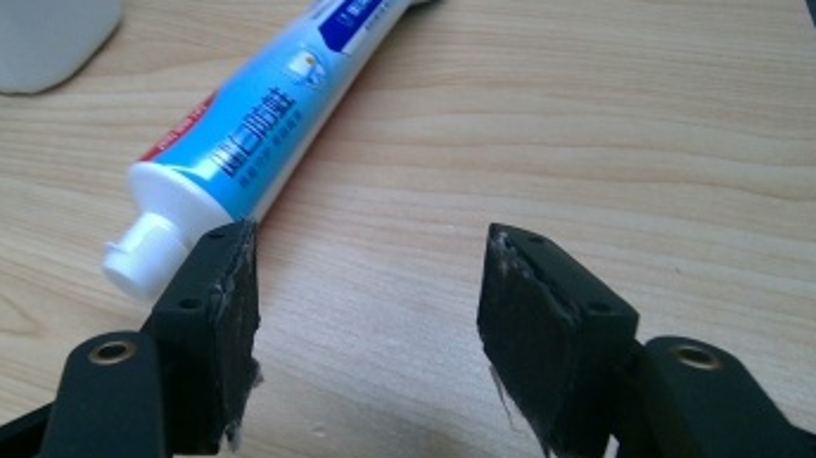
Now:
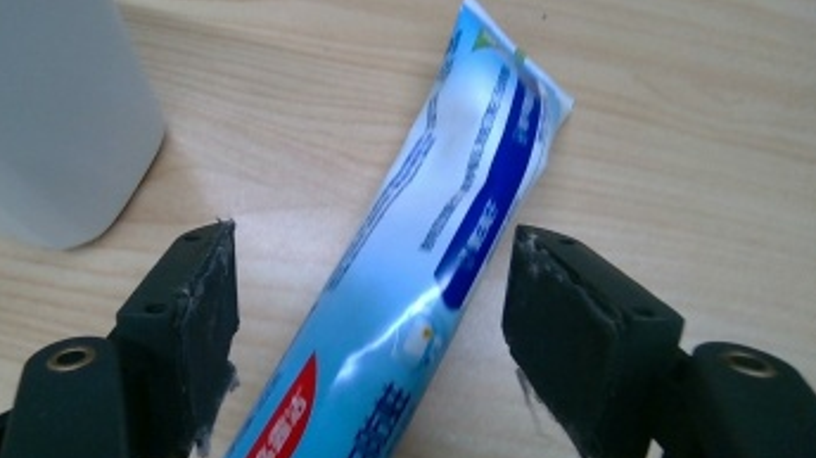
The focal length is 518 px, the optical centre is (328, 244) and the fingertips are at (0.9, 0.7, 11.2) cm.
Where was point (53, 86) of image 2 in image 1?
out of view
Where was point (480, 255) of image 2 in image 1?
[358, 20]
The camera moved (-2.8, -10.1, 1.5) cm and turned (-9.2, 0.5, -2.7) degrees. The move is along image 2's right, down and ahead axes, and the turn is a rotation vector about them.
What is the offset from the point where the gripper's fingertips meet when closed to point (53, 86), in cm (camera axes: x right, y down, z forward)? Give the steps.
In image 1: out of view, so can't triangulate
Estimated depth: about 12.7 cm
Right of the camera = (x - centre x) * depth / focal length = (53 - 328) * 12.7 / 518 = -6.7 cm
Down from the camera = (y - centre y) * depth / focal length = (86 - 244) * 12.7 / 518 = -3.9 cm
From the fingertips = (right, down, depth) - fingertips = (-6.7, -3.9, 12.7) - (0.9, 0.7, 11.2) = (-7.6, -4.6, 1.5) cm
Would closing now pinch that exact spot? no
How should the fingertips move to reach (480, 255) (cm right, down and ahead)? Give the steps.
In image 1: (358, 20)
Lens distortion: small
With the camera's turn undone = (358, 20) rotated by (9.2, -0.5, 2.7) degrees = (369, -85)
Shift in y = -85 - 255 = -340 px
Pixels from centre = -85 - 244 = -329 px
Depth = (focal length * move down - pixels from centre * move ahead) / shift = (518 * (-10.1) - (-329) * 1.5) / (-340) = (-5231.8 - (-493.5)) / (-340) = -4738.3 / (-340) = 13.9 cm
Right of the camera = (x - centre x) * depth / focal length = (480 - 328) * 13.9 / 518 = 4.1 cm
Down from the camera = (y - centre y) * depth / focal length = (255 - 244) * 13.9 / 518 = 0.3 cm
From the fingertips = (right, down, depth) - fingertips = (4.1, 0.3, 13.9) - (0.9, 0.7, 11.2) = (3.2, -0.4, 2.7) cm
Would closing now pinch that exact spot? no
